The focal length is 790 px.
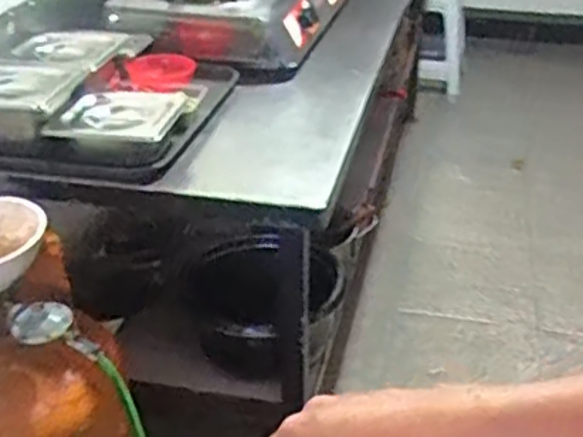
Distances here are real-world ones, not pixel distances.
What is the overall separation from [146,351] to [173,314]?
0.390 ft

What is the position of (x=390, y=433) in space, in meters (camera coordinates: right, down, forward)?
(0.054, 0.117, 0.430)

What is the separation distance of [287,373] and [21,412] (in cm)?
41.9

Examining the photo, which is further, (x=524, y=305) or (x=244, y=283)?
(x=524, y=305)

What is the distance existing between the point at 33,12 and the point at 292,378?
30.68 inches

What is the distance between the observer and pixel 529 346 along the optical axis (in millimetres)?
2051

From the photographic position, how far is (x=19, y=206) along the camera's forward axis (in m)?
1.087

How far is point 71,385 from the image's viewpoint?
1089 mm

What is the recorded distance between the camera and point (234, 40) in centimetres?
145.9

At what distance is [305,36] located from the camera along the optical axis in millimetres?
1478

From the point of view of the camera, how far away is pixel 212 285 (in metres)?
1.291

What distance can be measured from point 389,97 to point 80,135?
138.3 cm

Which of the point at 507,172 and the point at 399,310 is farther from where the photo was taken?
the point at 507,172

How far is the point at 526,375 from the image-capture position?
2.003 meters

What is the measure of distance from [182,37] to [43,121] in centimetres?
43.3

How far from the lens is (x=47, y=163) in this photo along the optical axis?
114.4 centimetres

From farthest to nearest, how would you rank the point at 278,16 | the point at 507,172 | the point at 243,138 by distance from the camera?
1. the point at 507,172
2. the point at 278,16
3. the point at 243,138

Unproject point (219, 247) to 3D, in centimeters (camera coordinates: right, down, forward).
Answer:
(-11.0, 4.4, 121.0)

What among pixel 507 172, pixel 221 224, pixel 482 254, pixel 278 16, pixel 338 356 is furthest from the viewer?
pixel 507 172

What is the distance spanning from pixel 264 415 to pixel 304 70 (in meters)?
0.607

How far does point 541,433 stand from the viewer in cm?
39.9

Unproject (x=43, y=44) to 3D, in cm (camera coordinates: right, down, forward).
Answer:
(-41.4, -29.0, 132.7)

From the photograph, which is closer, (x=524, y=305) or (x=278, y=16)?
(x=278, y=16)
